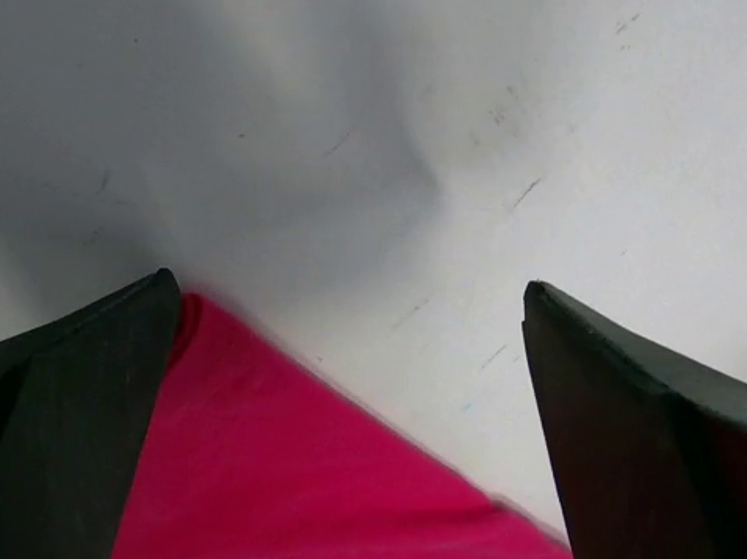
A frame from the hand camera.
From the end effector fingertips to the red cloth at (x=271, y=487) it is 125 millimeters.
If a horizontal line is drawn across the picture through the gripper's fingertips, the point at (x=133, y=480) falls below it.
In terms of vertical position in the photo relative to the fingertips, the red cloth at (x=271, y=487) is further down.
